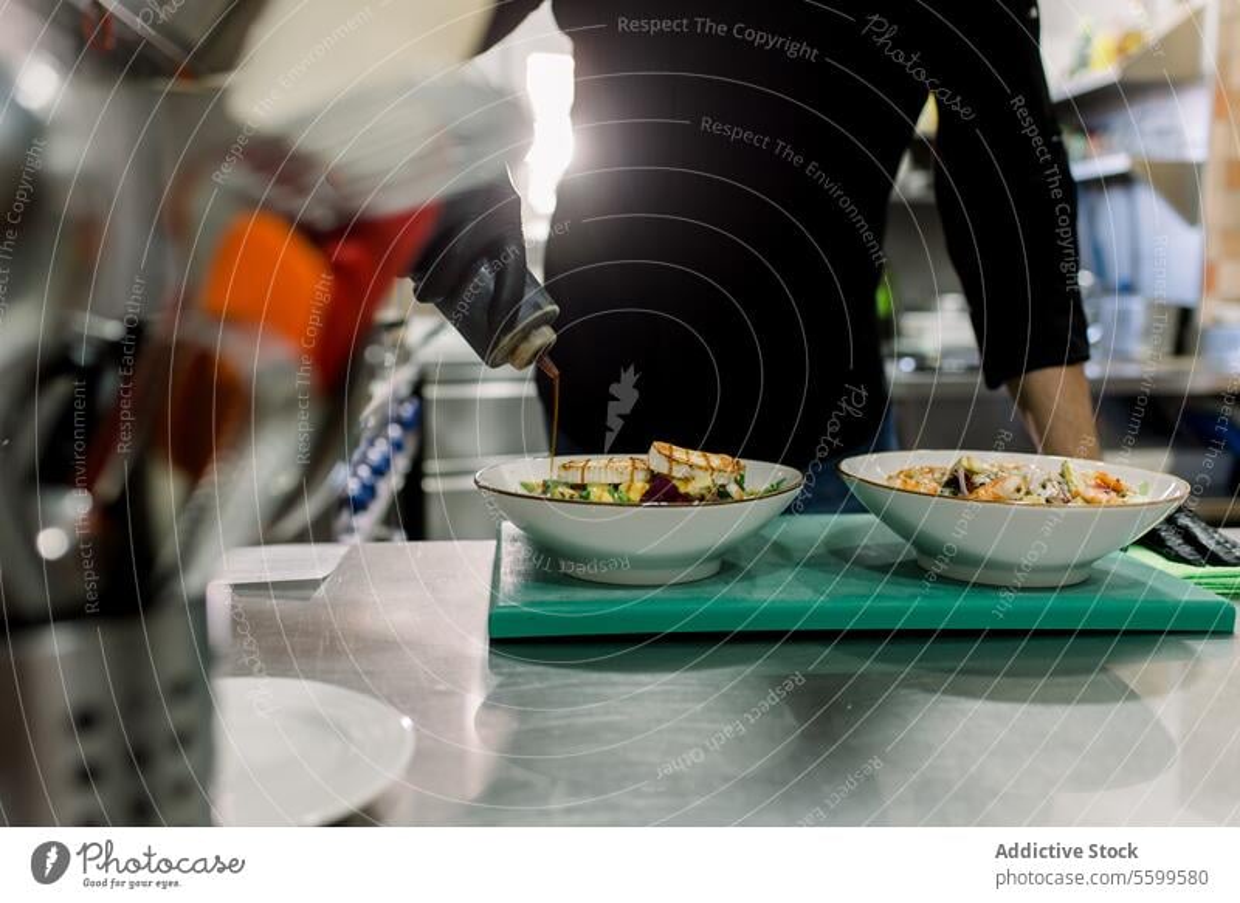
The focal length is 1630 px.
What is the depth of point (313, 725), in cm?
102.7
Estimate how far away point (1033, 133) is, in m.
1.56
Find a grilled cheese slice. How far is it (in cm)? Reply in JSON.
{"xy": [693, 465], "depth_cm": 118.3}
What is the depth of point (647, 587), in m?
1.18
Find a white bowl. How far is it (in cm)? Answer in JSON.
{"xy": [1008, 524], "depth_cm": 113.0}
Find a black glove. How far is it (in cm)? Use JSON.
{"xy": [484, 274], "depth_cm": 117.0}
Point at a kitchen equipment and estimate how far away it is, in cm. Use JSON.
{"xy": [831, 595], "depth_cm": 115.5}
